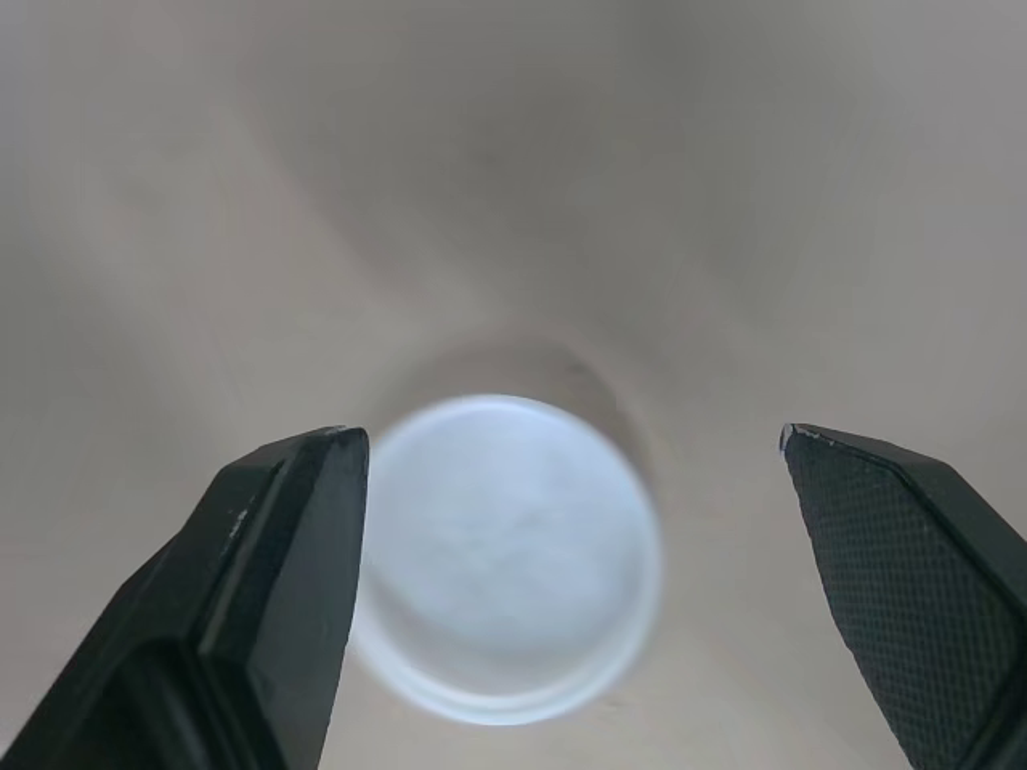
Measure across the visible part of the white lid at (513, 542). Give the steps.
True size ≈ 6.6 cm
Endpoints: (495, 724), (528, 400)
Apparent size = sqrt((528 - 495)^2 + (724 - 400)^2) = 326 px
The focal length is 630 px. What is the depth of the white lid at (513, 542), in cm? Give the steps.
Depth = focal length * true size / apparent size = 630 * 6.6 / 326 = 12.8 cm
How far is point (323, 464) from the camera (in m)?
0.077
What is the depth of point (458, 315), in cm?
14.1
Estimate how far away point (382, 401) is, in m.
0.139
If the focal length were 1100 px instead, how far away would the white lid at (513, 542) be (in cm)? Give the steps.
Depth = focal length * true size / apparent size = 1100 * 6.6 / 326 = 22.3 cm
